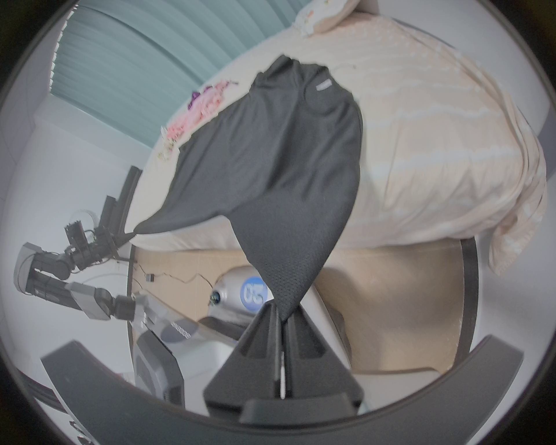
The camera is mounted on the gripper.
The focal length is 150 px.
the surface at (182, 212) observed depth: 36 cm.
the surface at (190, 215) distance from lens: 32 cm.
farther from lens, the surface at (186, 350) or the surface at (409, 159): The surface at (186, 350).
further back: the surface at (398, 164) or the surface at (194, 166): The surface at (194, 166).
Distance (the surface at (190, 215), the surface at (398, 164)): 40 cm.
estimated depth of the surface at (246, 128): 31 cm.
